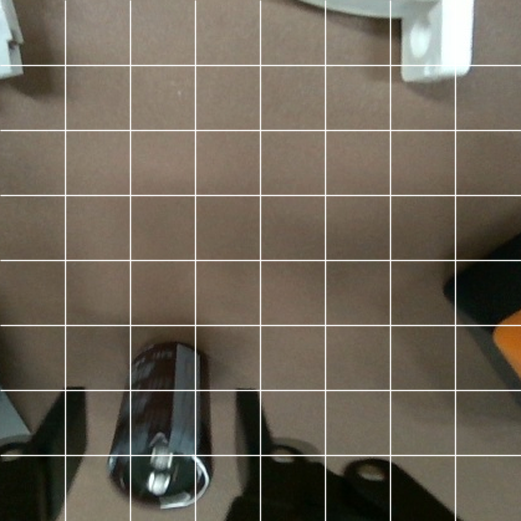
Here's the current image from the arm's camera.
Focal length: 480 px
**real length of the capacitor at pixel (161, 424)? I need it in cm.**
roughly 5.2 centimetres

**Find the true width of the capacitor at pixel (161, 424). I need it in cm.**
roughly 2.7 centimetres

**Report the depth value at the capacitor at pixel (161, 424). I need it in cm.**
roughly 13.1 centimetres

